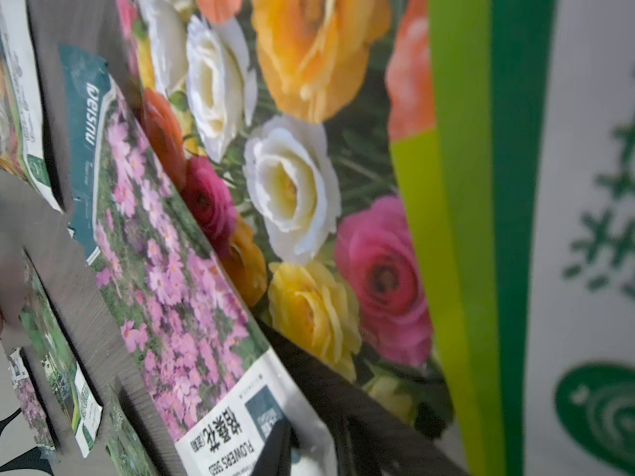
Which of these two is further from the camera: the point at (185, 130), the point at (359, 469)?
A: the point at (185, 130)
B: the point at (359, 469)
A
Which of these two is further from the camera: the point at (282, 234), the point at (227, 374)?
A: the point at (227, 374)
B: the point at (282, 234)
A
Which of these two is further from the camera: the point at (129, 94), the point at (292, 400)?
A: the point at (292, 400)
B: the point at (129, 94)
B
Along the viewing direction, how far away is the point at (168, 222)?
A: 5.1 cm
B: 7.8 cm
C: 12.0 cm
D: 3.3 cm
C
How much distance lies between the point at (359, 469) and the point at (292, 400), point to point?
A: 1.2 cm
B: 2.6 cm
B
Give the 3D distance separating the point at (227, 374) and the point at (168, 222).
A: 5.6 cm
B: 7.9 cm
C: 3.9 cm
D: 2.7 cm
A
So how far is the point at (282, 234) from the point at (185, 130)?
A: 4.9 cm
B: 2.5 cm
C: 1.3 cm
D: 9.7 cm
A
